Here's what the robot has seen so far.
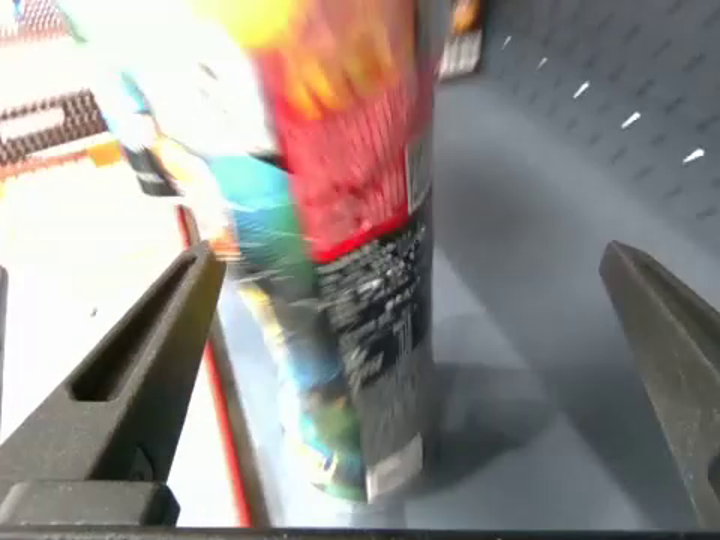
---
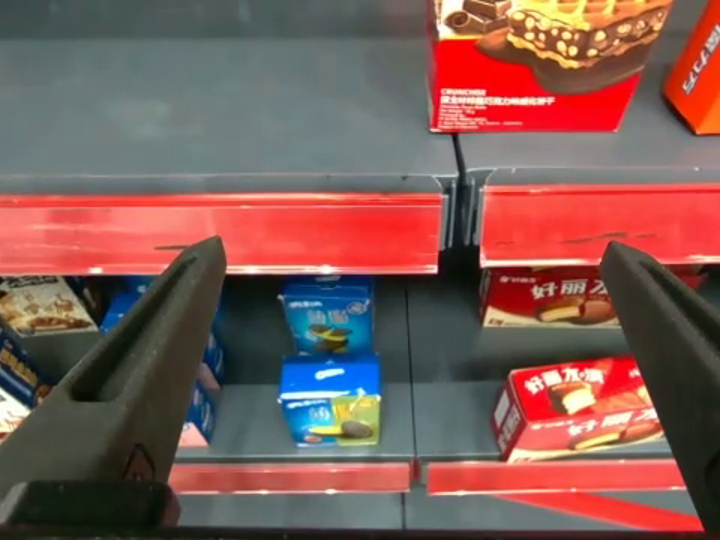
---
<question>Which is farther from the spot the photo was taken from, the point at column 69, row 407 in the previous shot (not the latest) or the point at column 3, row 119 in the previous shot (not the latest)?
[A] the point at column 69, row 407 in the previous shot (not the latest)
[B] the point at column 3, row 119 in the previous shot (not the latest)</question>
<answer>B</answer>
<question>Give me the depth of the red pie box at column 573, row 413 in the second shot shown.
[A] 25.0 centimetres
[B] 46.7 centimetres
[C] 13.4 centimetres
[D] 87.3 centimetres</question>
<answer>B</answer>
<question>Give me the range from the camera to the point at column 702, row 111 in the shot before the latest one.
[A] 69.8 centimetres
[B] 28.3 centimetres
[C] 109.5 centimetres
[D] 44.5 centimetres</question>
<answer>B</answer>
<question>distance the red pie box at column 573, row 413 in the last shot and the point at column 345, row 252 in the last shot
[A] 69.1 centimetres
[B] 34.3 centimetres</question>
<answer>B</answer>
